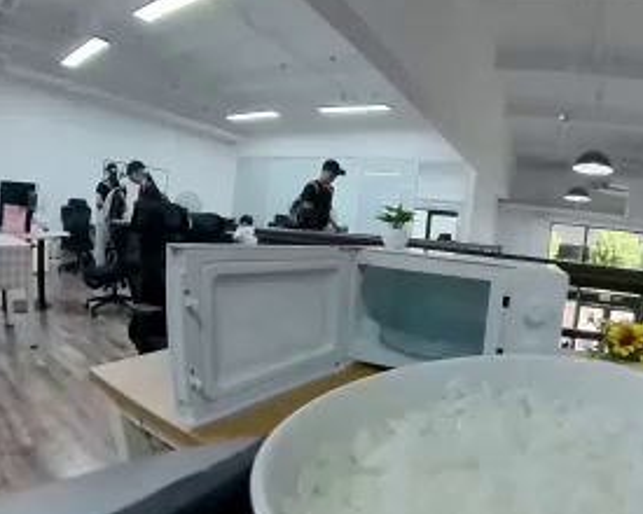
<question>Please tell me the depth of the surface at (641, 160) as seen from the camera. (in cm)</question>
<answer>400.5</answer>
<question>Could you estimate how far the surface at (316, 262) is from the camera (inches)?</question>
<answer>26.4</answer>
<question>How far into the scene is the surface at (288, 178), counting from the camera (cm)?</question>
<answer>588.9</answer>
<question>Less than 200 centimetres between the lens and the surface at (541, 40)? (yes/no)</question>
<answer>no</answer>
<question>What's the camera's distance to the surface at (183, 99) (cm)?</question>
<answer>561.3</answer>
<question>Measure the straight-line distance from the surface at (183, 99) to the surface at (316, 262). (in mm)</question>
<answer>5924</answer>
